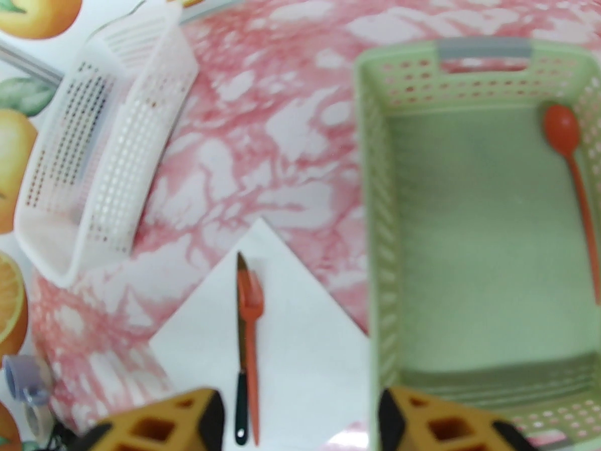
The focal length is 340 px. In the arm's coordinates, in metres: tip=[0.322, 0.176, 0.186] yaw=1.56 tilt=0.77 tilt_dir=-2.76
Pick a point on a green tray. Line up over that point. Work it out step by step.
Green tray: pixel (485, 315)
Going straight down, the gripper lands at: (368, 363)
Gap right in the image ≈ 0.084 m
Gap up in the image ≈ 0.021 m
Image right, in the arm's axes = (cos(yaw), sin(yaw)) = (cos(1.56), sin(1.56)) = (0.011, 1.000)
Image up, in the arm's axes = (-sin(yaw), cos(yaw)) = (-1.000, 0.011)
Move = gap right × image right + gap up × image up = 0.084 × (0.011, 1.000) + 0.021 × (-1.000, 0.011) = (-0.020, 0.084) m
Target = tip + move = (0.322, 0.176) + (-0.020, 0.084) = (0.302, 0.260) m
Distance to move = √((-0.020)² + 0.084²) = 0.086 m
Lined up before moving (within 0.02 m)? 0.086 ≥ 0.02, so no
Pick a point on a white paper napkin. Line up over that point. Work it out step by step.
White paper napkin: pixel (311, 349)
Going straight down, the gripper lands at: (368, 363)
Gap right in the image ≈ -0.064 m
Gap up in the image ≈ 0.000 m
Image right, in the arm's axes = (cos(yaw), sin(yaw)) = (cos(1.56), sin(1.56)) = (0.011, 1.000)
Image up, in the arm's axes = (-sin(yaw), cos(yaw)) = (-1.000, 0.011)
Move = gap right × image right + gap up × image up = -0.064 × (0.011, 1.000) + 0.000 × (-1.000, 0.011) = (-0.001, -0.064) m
Target = tip + move = (0.322, 0.176) + (-0.001, -0.064) = (0.321, 0.112) m
Distance to move = √((-0.001)² + (-0.064)²) = 0.064 m
Lined up before moving (within 0.02 m)? 0.064 ≥ 0.02, so no
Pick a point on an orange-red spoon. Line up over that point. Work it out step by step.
Orange-red spoon: pixel (559, 124)
Going straight down, the gripper lands at: (368, 363)
Gap right in the image ≈ 0.177 m
Gap up in the image ≈ 0.168 m
Image right, in the arm's axes = (cos(yaw), sin(yaw)) = (cos(1.56), sin(1.56)) = (0.011, 1.000)
Image up, in the arm's axes = (-sin(yaw), cos(yaw)) = (-1.000, 0.011)
Move = gap right × image right + gap up × image up = 0.177 × (0.011, 1.000) + 0.168 × (-1.000, 0.011) = (-0.166, 0.179) m
Target = tip + move = (0.322, 0.176) + (-0.166, 0.179) = (0.156, 0.355) m
Distance to move = √((-0.166)² + 0.179²) = 0.244 m
Lined up before moving (within 0.02 m)? 0.244 ≥ 0.02, so no
